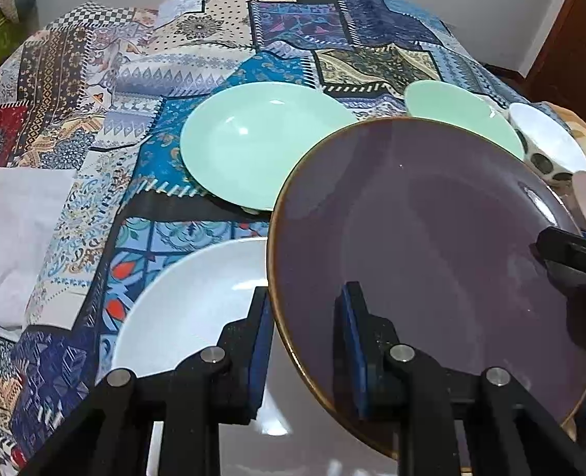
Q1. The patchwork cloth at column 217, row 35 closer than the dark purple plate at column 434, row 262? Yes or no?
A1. no

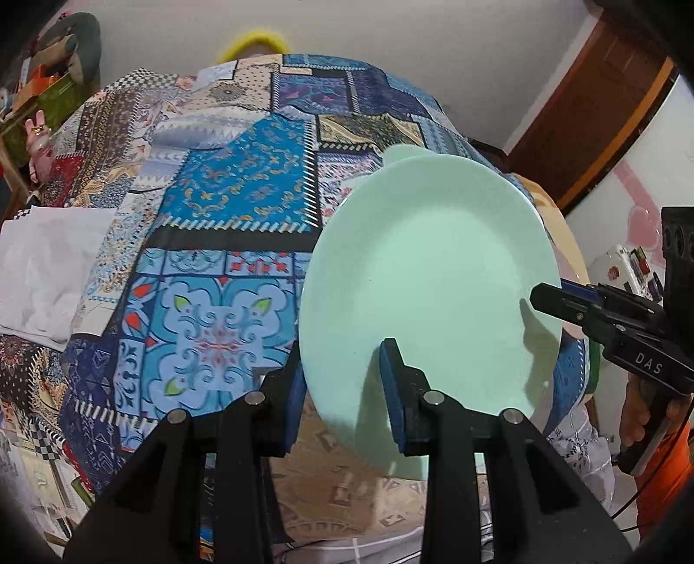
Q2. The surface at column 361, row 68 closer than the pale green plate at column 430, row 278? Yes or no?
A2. no

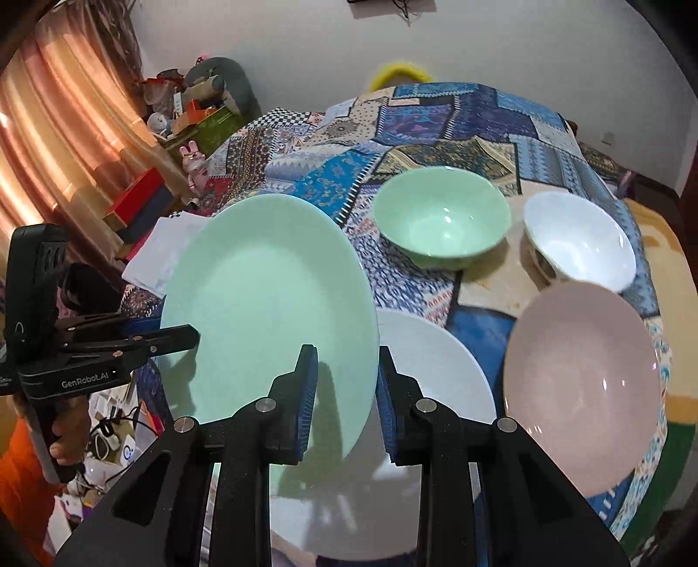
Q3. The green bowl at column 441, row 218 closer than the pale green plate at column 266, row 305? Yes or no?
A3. no

